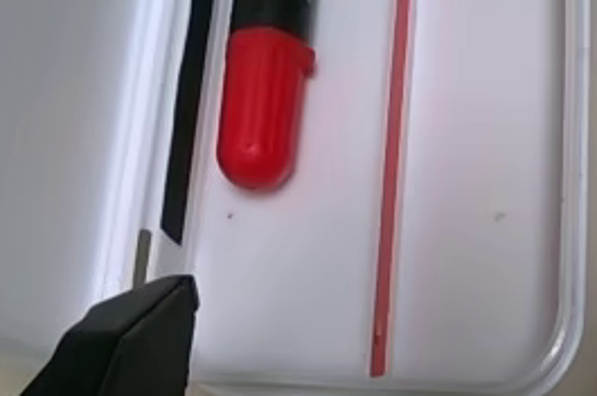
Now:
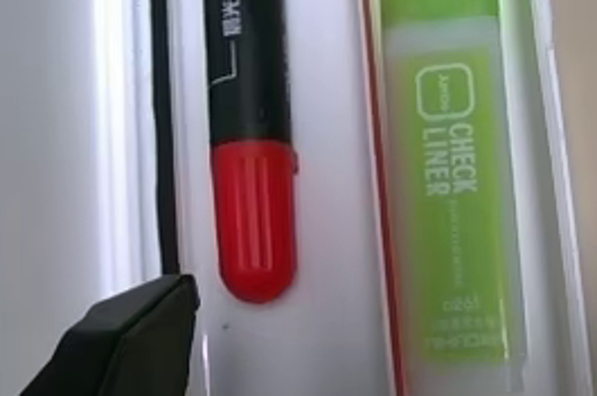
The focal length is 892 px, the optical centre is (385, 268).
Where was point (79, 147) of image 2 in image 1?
[114, 17]
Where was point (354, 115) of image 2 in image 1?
[382, 23]
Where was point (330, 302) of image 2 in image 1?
[331, 195]
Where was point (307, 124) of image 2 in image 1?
[336, 28]
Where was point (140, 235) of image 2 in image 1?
[160, 111]
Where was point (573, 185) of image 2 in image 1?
[590, 106]
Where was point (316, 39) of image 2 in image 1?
out of view
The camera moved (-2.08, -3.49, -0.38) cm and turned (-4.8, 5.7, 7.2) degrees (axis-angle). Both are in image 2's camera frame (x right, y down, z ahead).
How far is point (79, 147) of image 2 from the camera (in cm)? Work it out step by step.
Same point in image 1: (114, 17)
Lens distortion: small
Corrected for the turn = (114, 17) rotated by (4.8, -5.7, -7.2) degrees = (-32, -33)
Disparity in y = -33 - 147 = -180 px
Pixels from centre = -33 - 268 = -301 px
Depth = (focal length * move down - pixels from centre * move ahead) / disparity = (892 * (-3.49) - (-301) * (-0.38)) / (-180) = (-3113.08 - 114.38) / (-180) = -3227.46 / (-180) = 17.9 cm
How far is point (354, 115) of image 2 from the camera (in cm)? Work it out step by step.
Same point in image 1: (382, 23)
Lens distortion: small
Corrected for the turn = (382, 23) rotated by (4.8, -5.7, -7.2) degrees = (255, -53)
Disparity in y = -53 - 115 = -168 px
Pixels from centre = -53 - 268 = -321 px
Depth = (focal length * move down - pixels from centre * move ahead) / disparity = (892 * (-3.49) - (-321) * (-0.38)) / (-168) = (-3113.08 - 121.98) / (-168) = -3235.06 / (-168) = 19.3 cm
